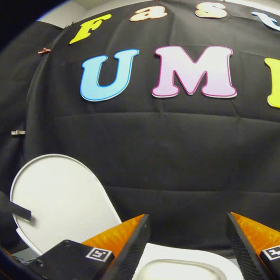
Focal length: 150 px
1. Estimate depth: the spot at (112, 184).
75.8 centimeters.
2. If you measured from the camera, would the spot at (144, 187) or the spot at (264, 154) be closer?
The spot at (264, 154).
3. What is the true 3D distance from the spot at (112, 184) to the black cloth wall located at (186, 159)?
40.0 centimeters.
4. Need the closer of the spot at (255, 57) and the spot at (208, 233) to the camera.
The spot at (255, 57).
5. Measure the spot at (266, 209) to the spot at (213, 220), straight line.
30.4 centimeters.
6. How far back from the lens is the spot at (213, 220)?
61.6 centimeters.
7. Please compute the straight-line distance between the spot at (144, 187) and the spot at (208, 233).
46.4 centimeters.
